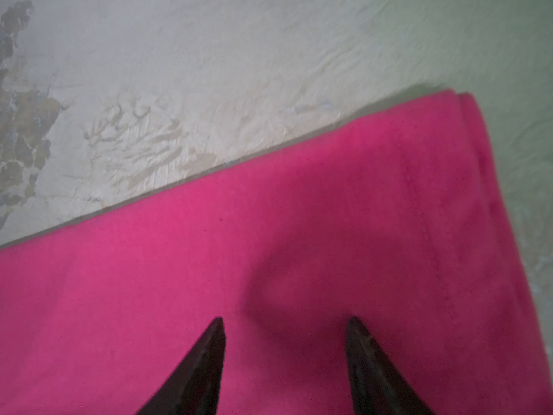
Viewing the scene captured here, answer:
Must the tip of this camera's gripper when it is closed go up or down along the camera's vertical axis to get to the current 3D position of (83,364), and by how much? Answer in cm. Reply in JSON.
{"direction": "down", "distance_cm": 3.5}

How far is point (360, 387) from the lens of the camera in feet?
0.264

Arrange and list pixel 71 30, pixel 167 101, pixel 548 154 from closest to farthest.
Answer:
pixel 548 154 → pixel 167 101 → pixel 71 30

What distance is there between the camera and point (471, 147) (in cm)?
8.5

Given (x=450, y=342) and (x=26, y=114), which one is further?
(x=26, y=114)

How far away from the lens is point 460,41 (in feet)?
0.295

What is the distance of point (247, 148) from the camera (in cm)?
11.8

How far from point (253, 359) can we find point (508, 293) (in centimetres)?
10.6

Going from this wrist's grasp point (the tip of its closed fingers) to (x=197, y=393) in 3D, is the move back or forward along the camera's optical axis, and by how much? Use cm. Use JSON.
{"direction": "back", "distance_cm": 2.6}

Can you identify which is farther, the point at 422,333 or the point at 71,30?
the point at 71,30

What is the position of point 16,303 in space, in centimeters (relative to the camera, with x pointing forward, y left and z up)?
(16.2, 17.2, -5.9)

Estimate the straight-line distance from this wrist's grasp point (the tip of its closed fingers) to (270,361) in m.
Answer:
0.022

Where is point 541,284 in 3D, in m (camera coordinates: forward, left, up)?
(0.079, -0.094, -0.025)

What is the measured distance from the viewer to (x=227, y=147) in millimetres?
122

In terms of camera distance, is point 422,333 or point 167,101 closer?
point 422,333

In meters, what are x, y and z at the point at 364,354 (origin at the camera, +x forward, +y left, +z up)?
(0.075, -0.029, -0.045)

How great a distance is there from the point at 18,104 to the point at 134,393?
0.206 m

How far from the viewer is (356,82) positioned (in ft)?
0.335

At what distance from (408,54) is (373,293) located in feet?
0.313

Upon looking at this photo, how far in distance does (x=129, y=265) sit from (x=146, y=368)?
5.2 cm

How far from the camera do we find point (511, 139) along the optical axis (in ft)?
0.273

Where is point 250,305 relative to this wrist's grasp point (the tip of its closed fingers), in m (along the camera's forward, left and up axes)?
(0.017, 0.015, 0.006)

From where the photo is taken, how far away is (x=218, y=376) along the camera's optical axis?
0.289ft

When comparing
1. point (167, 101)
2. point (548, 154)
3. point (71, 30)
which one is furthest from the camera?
point (71, 30)

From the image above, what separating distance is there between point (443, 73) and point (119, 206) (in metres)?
0.176

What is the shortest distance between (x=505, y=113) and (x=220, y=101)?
0.124 metres

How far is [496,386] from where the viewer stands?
3.16 inches
